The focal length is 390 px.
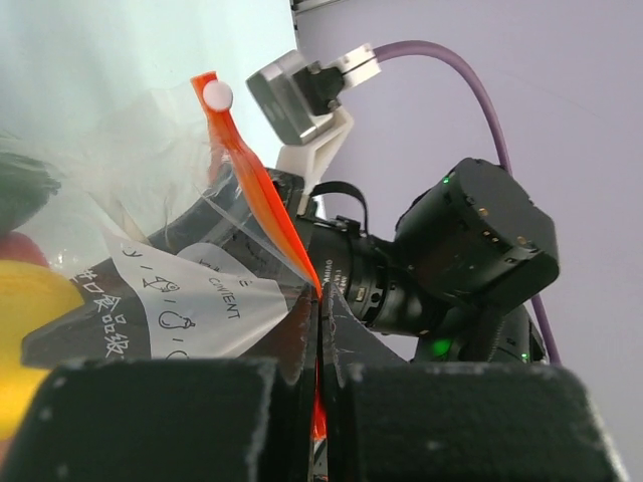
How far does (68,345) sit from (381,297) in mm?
139

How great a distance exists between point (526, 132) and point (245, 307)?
594 mm

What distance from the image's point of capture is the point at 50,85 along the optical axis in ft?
0.92

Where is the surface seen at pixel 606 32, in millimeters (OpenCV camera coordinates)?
(376, -269, 530)

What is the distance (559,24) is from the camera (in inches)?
21.55

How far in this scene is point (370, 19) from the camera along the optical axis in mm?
643

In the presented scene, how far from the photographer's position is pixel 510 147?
0.62 metres

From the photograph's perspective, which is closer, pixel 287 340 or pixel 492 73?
pixel 287 340

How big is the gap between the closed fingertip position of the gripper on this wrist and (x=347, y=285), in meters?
0.05

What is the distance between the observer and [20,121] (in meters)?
0.26

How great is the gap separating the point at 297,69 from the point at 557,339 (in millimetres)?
680

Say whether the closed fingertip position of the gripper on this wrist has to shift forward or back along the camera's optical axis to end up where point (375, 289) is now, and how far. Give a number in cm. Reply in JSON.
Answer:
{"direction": "forward", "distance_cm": 5.6}

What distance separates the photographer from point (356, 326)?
4.04 inches

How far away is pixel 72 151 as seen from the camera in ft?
0.94

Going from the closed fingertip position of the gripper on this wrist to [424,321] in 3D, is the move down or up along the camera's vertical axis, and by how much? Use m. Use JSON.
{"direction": "down", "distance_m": 0.030}

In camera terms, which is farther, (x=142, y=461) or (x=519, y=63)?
(x=519, y=63)

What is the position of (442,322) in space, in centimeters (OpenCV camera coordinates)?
(6.7, 4.9, 22.3)

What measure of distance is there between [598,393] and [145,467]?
83.5 cm

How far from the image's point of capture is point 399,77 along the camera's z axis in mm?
654

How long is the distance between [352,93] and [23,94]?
520 mm

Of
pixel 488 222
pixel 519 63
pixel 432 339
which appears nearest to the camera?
pixel 488 222

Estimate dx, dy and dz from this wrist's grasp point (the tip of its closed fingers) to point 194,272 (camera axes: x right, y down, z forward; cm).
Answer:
(-4.9, -0.3, 0.5)

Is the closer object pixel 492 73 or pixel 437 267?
pixel 437 267

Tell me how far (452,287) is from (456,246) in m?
0.02

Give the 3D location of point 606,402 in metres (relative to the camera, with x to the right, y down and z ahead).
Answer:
(0.479, 0.283, 0.664)

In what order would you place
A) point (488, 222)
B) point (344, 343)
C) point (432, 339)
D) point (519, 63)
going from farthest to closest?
point (519, 63) > point (432, 339) > point (488, 222) > point (344, 343)

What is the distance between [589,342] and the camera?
64.6cm
